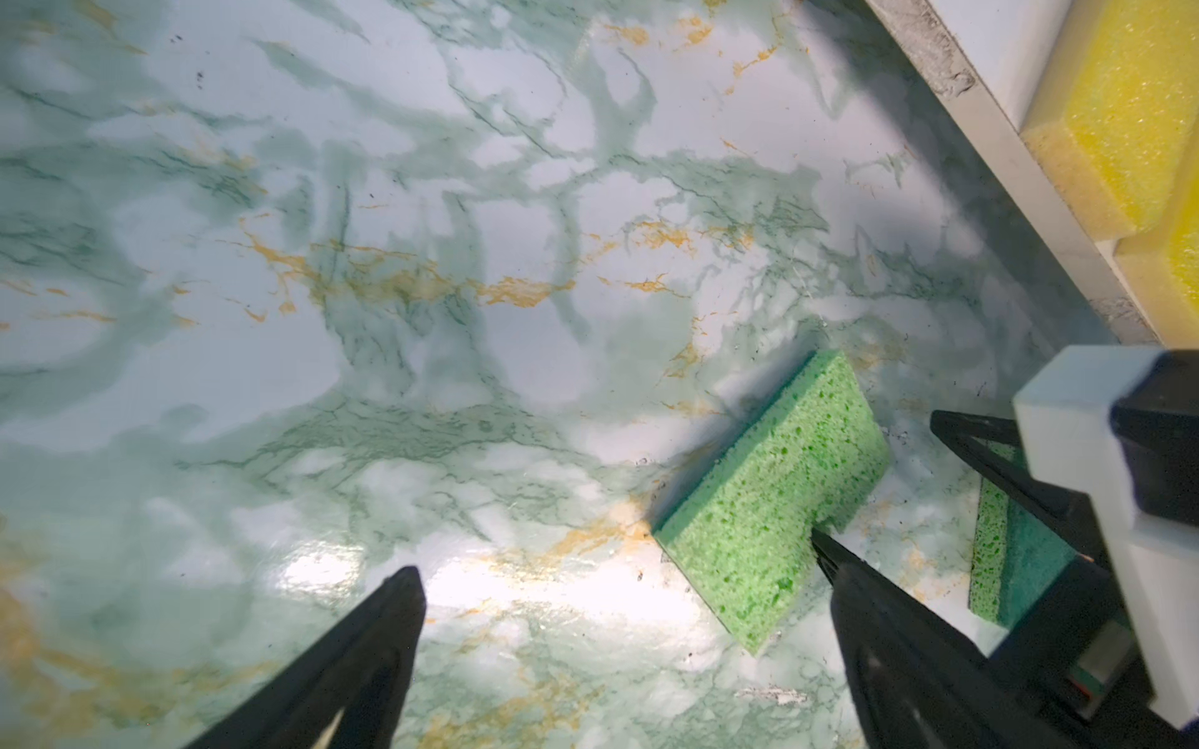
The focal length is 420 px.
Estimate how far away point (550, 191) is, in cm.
17.1
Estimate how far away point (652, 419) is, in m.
0.187
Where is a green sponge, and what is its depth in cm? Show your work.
Pixel: (805, 464)
Opposite edges: (702, 596), (868, 405)
Size in the image = sqrt((868 - 702)^2 + (596 - 405)^2) = 253 px
Actual size ≈ 11.6 cm
Distance = focal length * actual size / size in the image = 420 * 11.6 / 253 = 19.3 cm
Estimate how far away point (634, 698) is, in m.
0.182
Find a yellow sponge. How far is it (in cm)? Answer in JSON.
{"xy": [1109, 123], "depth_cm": 16.4}
